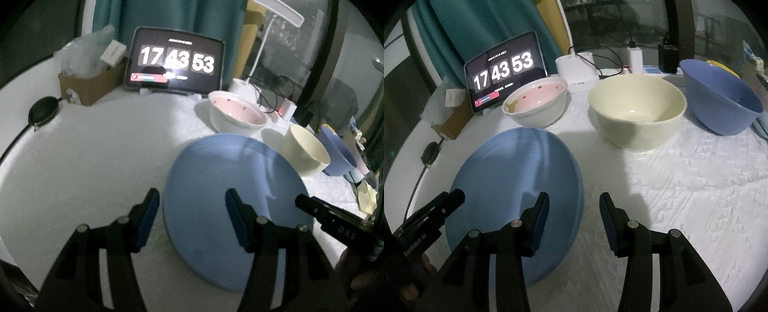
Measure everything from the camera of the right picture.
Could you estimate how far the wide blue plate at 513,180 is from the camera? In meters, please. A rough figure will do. Approximately 0.18 meters.
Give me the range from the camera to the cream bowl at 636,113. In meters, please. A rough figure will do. Close to 0.21 meters.
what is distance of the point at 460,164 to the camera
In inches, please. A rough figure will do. Maybe 10 inches.
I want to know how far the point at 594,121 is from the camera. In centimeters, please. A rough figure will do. Close to 23 centimeters.
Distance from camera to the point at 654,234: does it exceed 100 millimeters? no
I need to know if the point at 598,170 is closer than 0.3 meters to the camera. yes
